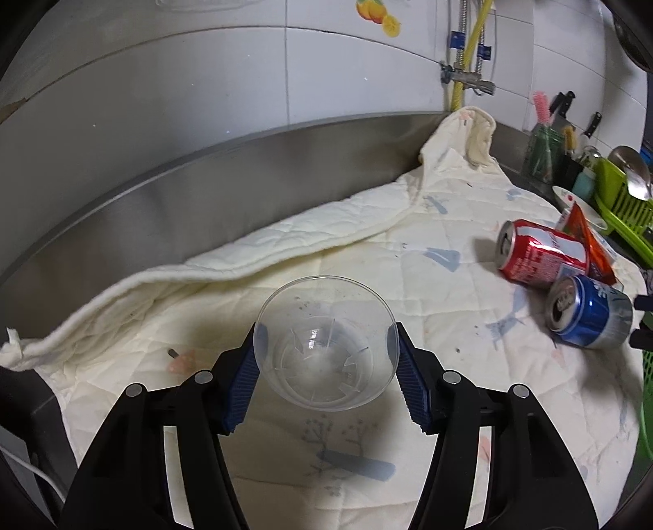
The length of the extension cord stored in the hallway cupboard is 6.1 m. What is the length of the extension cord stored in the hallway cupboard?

The extension cord is 6.1 m long.

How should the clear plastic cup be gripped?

Gently, by its sides, without squeezing.

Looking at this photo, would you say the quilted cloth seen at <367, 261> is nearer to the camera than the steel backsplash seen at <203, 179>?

No

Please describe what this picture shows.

A black two-fingered gripper is positioned around a clear plastic cup above a pale quilted cloth, with drink cans and kitchen utensils nearby and a tiled wall behind.

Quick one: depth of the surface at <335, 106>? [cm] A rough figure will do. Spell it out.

Twenty-five centimetres

